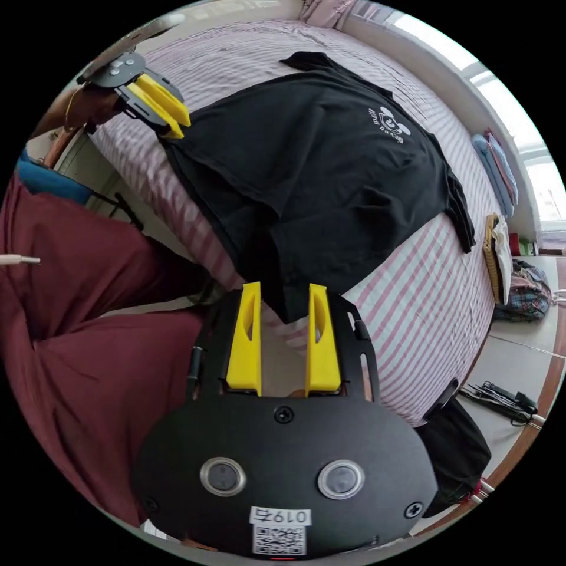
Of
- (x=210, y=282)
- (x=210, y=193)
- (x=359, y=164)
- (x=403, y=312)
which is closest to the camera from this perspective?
(x=210, y=193)

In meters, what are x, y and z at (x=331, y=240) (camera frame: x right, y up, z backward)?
(0.077, 0.076, -0.264)

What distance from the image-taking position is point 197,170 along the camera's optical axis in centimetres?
22.3

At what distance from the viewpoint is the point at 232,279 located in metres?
0.294

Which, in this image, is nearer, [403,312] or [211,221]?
[211,221]

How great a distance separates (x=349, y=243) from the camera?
0.884 feet

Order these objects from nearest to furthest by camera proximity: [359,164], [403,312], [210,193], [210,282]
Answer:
[210,193]
[359,164]
[403,312]
[210,282]

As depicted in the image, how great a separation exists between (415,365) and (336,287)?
34.4 cm

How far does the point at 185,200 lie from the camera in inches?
9.34

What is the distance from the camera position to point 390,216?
0.905 ft

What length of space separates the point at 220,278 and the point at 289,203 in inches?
7.37

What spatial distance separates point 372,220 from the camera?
272mm

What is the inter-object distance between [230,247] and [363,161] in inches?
12.91

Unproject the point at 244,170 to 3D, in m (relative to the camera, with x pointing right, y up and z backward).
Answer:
(-0.068, 0.194, -0.233)

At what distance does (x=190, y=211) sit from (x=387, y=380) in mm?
549

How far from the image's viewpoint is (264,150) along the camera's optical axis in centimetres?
23.7

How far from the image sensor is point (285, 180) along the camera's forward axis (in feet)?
0.746

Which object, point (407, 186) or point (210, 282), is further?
point (210, 282)

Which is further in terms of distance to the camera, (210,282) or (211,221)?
(210,282)

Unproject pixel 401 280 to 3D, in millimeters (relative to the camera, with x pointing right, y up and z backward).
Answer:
(259, 12, -315)

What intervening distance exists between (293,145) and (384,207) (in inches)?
8.11

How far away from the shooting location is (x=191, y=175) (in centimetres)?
22.3

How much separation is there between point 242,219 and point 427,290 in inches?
18.06
